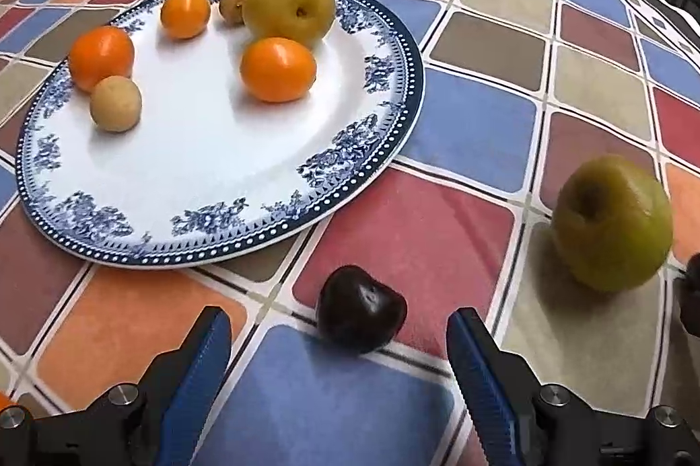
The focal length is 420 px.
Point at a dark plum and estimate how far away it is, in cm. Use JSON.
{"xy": [361, 319], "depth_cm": 11.7}
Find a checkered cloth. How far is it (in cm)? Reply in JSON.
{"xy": [478, 129], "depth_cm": 18.4}
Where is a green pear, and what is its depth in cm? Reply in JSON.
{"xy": [611, 223], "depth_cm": 11.1}
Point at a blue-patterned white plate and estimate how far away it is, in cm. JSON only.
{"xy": [236, 216], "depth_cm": 14.6}
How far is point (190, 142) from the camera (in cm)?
17.8
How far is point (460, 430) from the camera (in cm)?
11.4
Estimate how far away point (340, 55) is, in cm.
20.7
